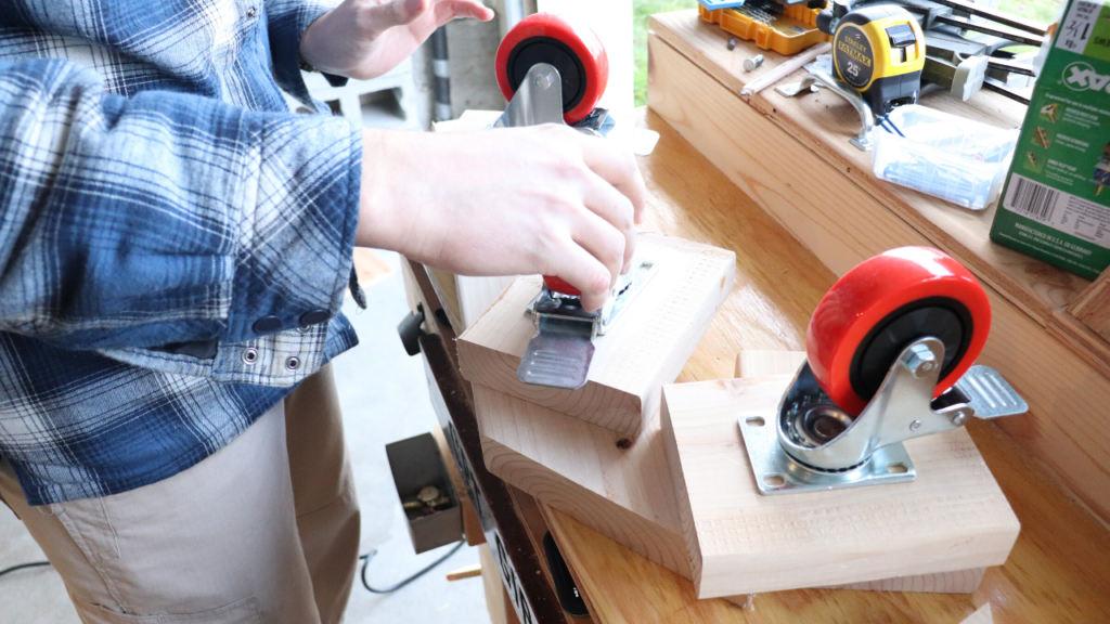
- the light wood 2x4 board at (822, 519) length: 16 centimetres
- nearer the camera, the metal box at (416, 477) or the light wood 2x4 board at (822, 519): The light wood 2x4 board
